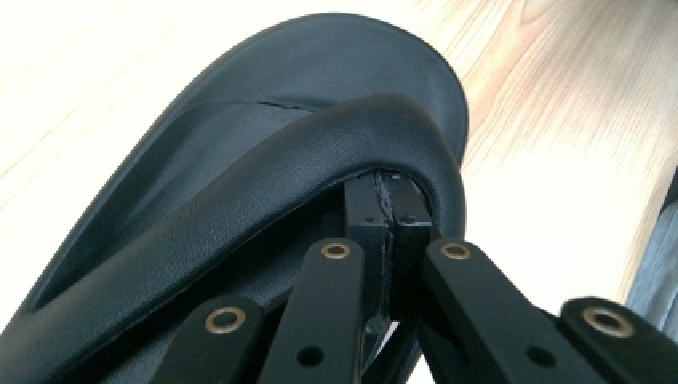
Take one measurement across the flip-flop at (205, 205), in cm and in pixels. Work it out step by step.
Physical span ~ 19.3 cm
Edge pixels: (37, 283), (460, 88)
Span in the image = sqrt((460 - 37)**2 + (283 - 88)**2) = 466 px
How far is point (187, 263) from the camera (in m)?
0.086
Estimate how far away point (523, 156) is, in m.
0.183
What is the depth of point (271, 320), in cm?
6.3
